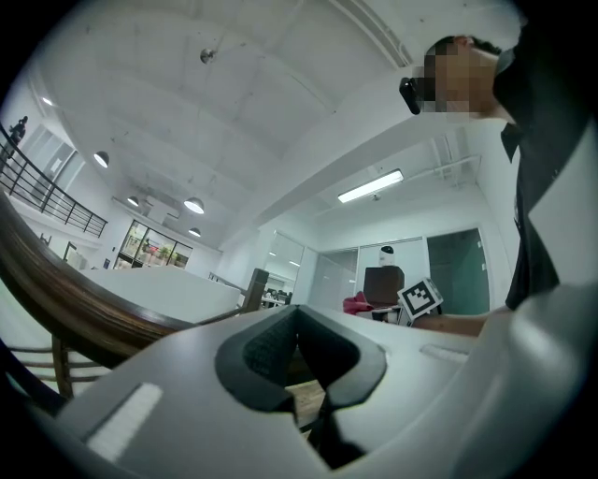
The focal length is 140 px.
Prompt: How far away does the point at column 308, row 247 sit from the point where this was shot in cm?
Response: It's 342 centimeters away.

Prompt: How far away does the point at column 359, row 224 sit from the point where this was shot in cm?
Response: It's 285 centimeters away.

Prompt: How far away does the point at column 359, row 175 sit from the point where this was shot in cm?
Response: It's 237 centimeters away.

Prompt: How far away does the point at column 273, row 241 sit from the point where this was shot in cm?
Response: It's 280 centimeters away.

Prompt: How far away does the point at column 384, row 178 sit from the point where this was shot in cm?
Response: It's 171 centimeters away.

